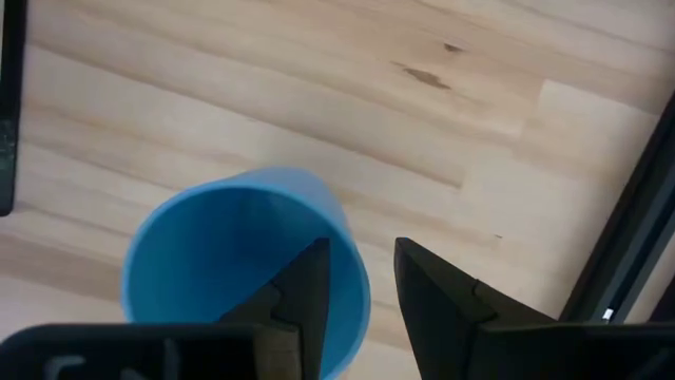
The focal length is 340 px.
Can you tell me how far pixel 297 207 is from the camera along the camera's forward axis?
200 mm

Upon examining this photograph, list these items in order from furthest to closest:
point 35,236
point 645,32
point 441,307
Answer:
1. point 35,236
2. point 645,32
3. point 441,307

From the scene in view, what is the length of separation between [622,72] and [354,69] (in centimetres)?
15.7

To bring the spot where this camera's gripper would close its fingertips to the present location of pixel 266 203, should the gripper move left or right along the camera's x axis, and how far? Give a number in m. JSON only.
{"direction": "left", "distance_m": 0.049}

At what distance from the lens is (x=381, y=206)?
8.49 inches

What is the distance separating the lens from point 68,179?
0.21m

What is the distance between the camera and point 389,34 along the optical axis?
197mm

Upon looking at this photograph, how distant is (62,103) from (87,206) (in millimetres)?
64

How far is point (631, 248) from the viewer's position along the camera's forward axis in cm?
20.3

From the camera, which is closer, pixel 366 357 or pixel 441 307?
pixel 441 307

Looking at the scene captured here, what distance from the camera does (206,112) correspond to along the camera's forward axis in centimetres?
20.6

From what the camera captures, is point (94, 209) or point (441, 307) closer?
point (441, 307)

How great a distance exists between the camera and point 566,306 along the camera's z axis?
8.78 inches

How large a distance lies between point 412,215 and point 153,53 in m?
0.18

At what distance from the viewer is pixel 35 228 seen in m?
0.22

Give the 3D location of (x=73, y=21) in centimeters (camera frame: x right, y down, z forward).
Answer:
(-15.2, -9.9, 19.7)

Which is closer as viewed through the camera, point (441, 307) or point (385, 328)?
point (441, 307)

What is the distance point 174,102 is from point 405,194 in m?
0.15

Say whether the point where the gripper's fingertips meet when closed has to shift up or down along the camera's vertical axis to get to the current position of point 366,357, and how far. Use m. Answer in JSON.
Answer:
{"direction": "down", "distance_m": 0.094}

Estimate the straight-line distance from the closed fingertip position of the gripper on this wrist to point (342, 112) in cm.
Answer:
11.7

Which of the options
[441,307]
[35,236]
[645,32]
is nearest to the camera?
[441,307]

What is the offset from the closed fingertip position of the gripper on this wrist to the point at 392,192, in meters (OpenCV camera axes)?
(0.025, -0.018, 0.105)

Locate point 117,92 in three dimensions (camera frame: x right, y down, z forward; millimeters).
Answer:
(-131, -60, 204)

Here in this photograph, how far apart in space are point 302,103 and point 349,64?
3.6cm

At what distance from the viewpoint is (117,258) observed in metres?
0.22

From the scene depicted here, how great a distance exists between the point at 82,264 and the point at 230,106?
0.14 metres

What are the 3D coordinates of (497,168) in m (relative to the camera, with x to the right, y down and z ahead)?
(0.099, -0.015, 0.211)
